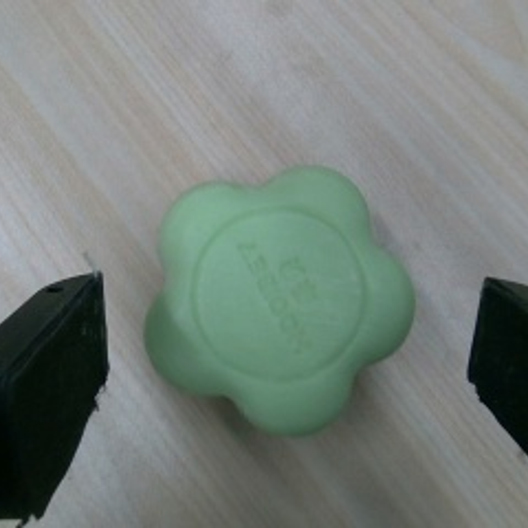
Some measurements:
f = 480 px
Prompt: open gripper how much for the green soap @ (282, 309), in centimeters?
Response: Roughly 6cm.

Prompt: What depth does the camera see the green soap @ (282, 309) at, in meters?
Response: Its depth is about 0.11m.

